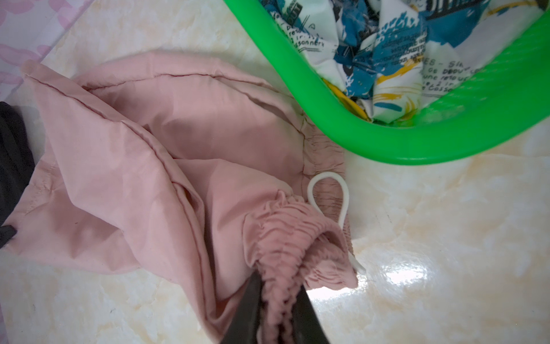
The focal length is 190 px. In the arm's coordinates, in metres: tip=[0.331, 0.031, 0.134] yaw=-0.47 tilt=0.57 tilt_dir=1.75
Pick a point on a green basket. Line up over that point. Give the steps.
Green basket: at (499, 103)
Spot straight below the gripper: (312, 218)
Offset right in the image ≈ 0.100 m
Offset up in the image ≈ 0.080 m
Image right, in the arm's axes = (cos(yaw), sin(yaw)) = (cos(-0.47), sin(-0.47)) = (0.892, -0.453)
Image up, in the arm's axes = (-sin(yaw), cos(yaw)) = (0.453, 0.892)
Move = offset right × image right + offset up × image up = 0.100 × (0.892, -0.453) + 0.080 × (0.453, 0.892) = (0.125, 0.026) m
New position = tip + move = (0.331, 0.031) + (0.125, 0.026) = (0.456, 0.057) m
Length of the move = √(0.125² + 0.026²) = 0.128 m
Lined up before the move (within 0.02 m)? 0.128 ≥ 0.02, so no
